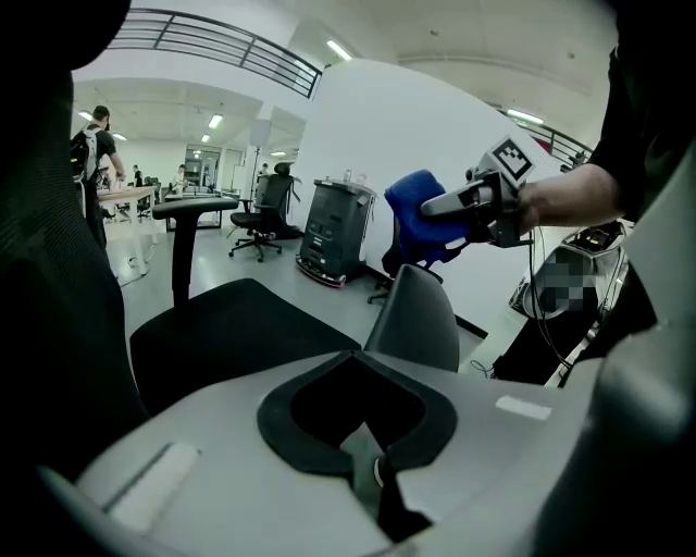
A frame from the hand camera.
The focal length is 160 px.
Distance, the seat at x=228, y=327 to pixel x=259, y=312? A rough figure will do. Roughly 0.1 m.
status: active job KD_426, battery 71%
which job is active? The active job is KD_426.
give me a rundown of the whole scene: It's a wide fisheye view of a bright indoor workspace with white walls, a grey floor and a railing up above. A black office chair is close to the camera, with another chair and a dark wheeled machine further back. On the right, someone's arm is at a gripper device holding a blue item, and a person with a backpack stands by a table on the left.
Is the seat at x=228, y=327 out past 0.2 m from the camera? Yep.
What's the extra depth of the spot at x=332, y=227 beyond pixel x=443, y=217? A rough figure will do. Roughly 1.3 m.
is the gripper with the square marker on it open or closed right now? closed on a blue object
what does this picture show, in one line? A fisheye view of an office or lab space where a person's arm extends to a marker-tagged gripper holding a blue object near a black office chair.
